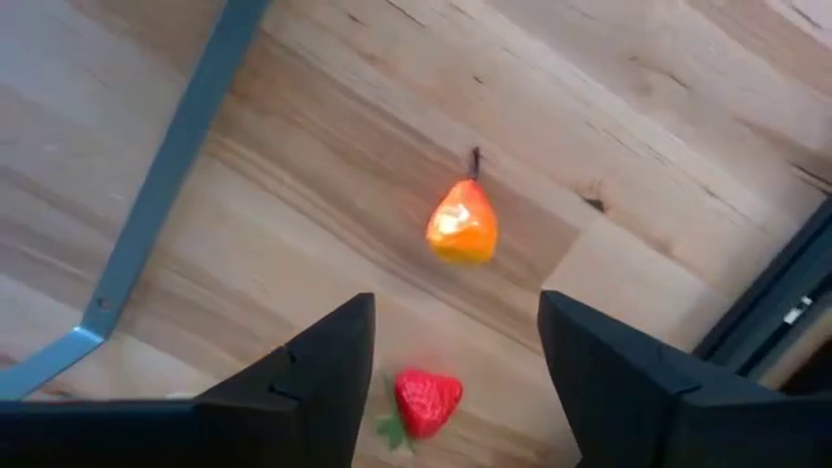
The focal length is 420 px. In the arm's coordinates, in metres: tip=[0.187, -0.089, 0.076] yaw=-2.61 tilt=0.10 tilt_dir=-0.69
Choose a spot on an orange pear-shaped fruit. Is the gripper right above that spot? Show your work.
Orange pear-shaped fruit: pixel (463, 224)
Spot straight below the gripper: (457, 237)
Gap right in the picture ≈ 0.003 m
Gap up in the picture ≈ 0.005 m
Picture right, in the arm's axes = (cos(yaw), sin(yaw)) = (cos(-2.61), sin(-2.61)) = (-0.862, -0.507)
Picture up, in the arm's axes = (-sin(yaw), cos(yaw)) = (0.507, -0.862)
Move = gap right × picture right + gap up × picture up = 0.003 × (-0.862, -0.507) + 0.005 × (0.507, -0.862) = (0.000, -0.006) m
Goal = tip + move = (0.187, -0.089) + (0.000, -0.006) = (0.187, -0.095) m
Length of the move = √(0.000² + (-0.006)²) = 0.006 m
Lined up (within 0.02 m)? 0.006 < 0.02, so yes
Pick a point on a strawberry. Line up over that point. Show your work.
Strawberry: pixel (427, 399)
Spot straight below the gripper: (457, 237)
Gap right in the picture ≈ -0.012 m
Gap up in the picture ≈ -0.082 m
Picture right, in the arm's axes = (cos(yaw), sin(yaw)) = (cos(-2.61), sin(-2.61)) = (-0.862, -0.507)
Picture up, in the arm's axes = (-sin(yaw), cos(yaw)) = (0.507, -0.862)
Move = gap right × picture right + gap up × picture up = -0.012 × (-0.862, -0.507) + (-0.082) × (0.507, -0.862) = (-0.031, 0.077) m
Goal = tip + move = (0.187, -0.089) + (-0.031, 0.077) = (0.156, -0.012) m
Length of the move = √((-0.031)² + 0.077²) = 0.083 m
Lined up before the move (within 0.02 m)? 0.083 ≥ 0.02, so no
